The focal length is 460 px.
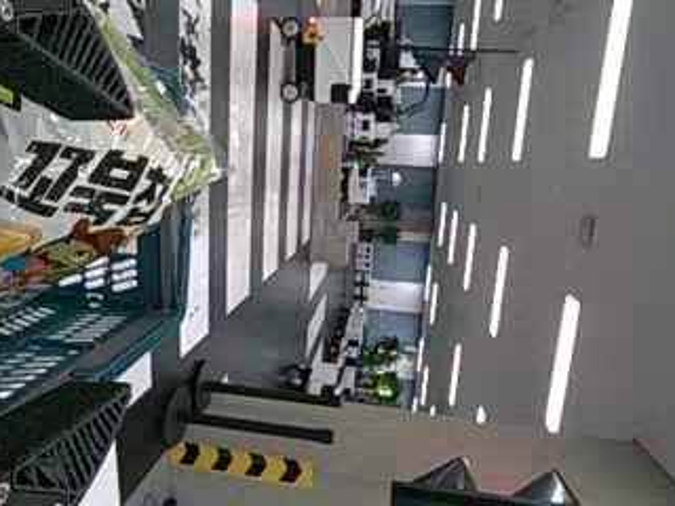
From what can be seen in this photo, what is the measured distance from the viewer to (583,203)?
4.007 m

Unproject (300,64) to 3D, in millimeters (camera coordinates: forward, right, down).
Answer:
(4193, -346, -1746)

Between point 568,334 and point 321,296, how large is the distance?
4796mm

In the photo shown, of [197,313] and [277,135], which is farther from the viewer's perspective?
[277,135]

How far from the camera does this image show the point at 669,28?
9.823 ft

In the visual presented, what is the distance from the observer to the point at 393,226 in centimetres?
1430.9

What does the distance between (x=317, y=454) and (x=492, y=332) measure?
15.076 ft

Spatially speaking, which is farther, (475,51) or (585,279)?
(475,51)

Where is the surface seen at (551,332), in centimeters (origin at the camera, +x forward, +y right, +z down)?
(444.9, 200.3, 74.5)

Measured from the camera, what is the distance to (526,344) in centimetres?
513.7

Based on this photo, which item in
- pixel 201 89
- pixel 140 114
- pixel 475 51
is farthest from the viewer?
pixel 475 51

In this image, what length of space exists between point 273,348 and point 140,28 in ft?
11.626

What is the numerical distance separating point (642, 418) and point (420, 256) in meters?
11.768

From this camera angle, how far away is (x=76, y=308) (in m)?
0.379

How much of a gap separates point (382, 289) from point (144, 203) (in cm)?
1479.5

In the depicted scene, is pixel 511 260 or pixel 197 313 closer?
pixel 197 313

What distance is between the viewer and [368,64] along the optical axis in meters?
8.423

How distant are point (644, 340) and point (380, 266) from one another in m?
11.955

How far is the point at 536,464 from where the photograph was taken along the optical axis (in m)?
2.623

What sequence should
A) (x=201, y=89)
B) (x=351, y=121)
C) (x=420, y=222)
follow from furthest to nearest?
(x=420, y=222)
(x=351, y=121)
(x=201, y=89)

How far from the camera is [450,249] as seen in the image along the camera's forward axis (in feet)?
35.372

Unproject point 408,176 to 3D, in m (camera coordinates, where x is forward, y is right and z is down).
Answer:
(14.186, 2.128, -2.360)

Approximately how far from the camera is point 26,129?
20.5 centimetres
